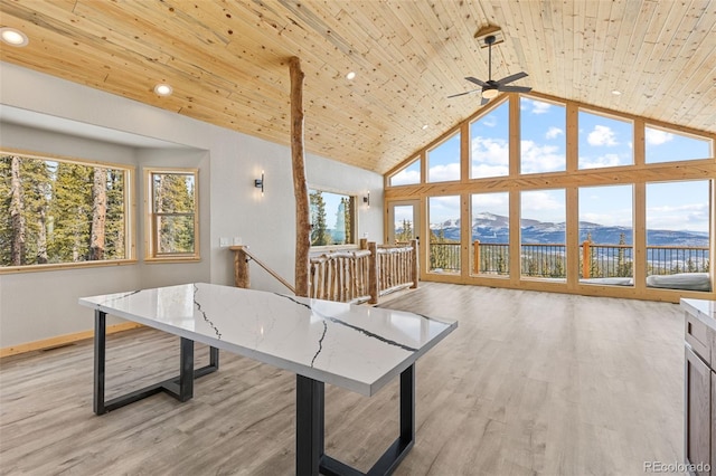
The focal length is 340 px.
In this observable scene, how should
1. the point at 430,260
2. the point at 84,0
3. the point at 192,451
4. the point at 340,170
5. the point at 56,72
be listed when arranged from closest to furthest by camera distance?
the point at 192,451
the point at 84,0
the point at 56,72
the point at 340,170
the point at 430,260

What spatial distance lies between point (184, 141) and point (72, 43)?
4.90 feet

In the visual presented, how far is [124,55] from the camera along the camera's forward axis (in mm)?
3230

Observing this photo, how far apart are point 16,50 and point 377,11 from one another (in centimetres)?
340

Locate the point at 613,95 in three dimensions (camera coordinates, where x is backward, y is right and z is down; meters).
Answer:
(-5.73, 4.36, -2.44)

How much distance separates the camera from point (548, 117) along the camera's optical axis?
7.07m

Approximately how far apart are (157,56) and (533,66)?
5.58 m

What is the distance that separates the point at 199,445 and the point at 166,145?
378cm

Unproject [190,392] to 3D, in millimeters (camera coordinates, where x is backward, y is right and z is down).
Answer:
(-2529, -1259, 1167)

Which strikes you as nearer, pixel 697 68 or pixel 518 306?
pixel 697 68

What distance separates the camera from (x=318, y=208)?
6887 mm

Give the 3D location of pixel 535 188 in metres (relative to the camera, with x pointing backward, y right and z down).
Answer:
(-7.17, 3.78, -1.06)

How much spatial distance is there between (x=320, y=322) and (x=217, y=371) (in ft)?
6.13

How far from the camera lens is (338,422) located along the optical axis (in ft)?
7.37

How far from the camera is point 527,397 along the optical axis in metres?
2.57

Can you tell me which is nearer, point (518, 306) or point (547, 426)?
point (547, 426)

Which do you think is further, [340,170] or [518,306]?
[340,170]

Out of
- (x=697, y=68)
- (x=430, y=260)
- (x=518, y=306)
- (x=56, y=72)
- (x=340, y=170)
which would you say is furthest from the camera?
(x=430, y=260)

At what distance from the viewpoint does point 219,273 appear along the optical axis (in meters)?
4.72

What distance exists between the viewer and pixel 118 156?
438 cm

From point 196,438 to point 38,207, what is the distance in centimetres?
355

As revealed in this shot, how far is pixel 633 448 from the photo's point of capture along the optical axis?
1.95 m

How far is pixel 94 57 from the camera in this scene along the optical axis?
10.3 feet
